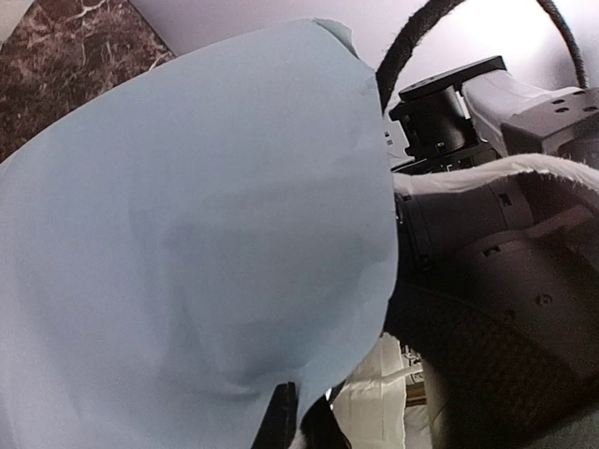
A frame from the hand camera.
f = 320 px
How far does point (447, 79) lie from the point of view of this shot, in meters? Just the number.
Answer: 0.284
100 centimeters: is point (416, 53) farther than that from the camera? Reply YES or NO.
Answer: NO.
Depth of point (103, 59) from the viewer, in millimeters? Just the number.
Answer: 378
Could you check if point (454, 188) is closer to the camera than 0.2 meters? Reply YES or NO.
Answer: YES.
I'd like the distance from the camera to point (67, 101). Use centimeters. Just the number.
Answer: 31.3
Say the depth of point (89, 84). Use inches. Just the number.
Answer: 13.7
